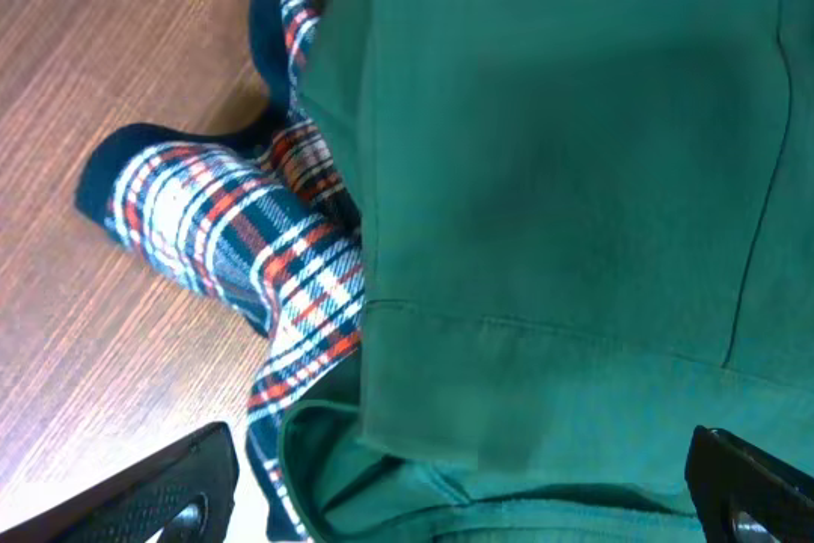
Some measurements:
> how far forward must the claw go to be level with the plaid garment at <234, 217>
around 10.7 centimeters
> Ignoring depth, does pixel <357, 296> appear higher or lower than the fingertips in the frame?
higher
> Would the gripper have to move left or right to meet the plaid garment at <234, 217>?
left
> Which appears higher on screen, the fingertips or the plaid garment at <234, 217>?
the plaid garment at <234, 217>
